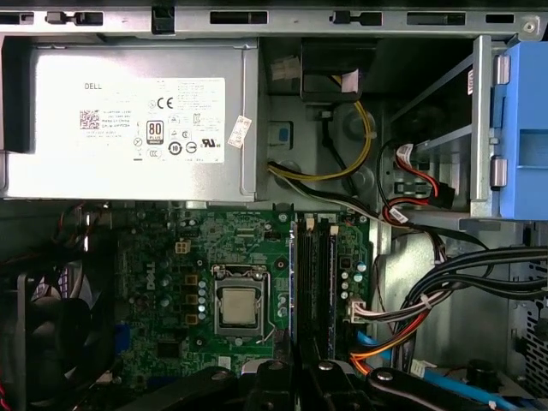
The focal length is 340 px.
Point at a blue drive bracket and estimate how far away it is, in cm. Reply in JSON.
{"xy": [524, 133], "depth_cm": 15.5}
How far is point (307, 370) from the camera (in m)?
0.108
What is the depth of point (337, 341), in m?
0.303
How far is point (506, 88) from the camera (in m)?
0.158
